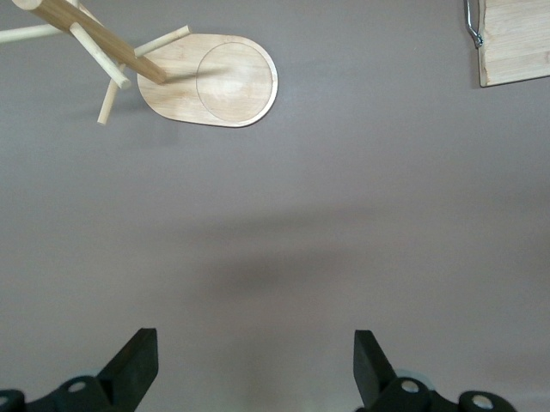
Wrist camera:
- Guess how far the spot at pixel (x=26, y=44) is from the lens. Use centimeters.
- 50.9 cm
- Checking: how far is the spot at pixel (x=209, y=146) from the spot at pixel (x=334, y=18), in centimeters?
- 27.9 cm
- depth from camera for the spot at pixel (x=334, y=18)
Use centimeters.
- 51.1 cm
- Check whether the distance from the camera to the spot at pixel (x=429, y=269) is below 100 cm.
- Yes
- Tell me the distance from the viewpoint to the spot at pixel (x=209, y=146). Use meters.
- 0.544 m
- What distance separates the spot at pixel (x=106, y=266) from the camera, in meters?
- 0.578 m
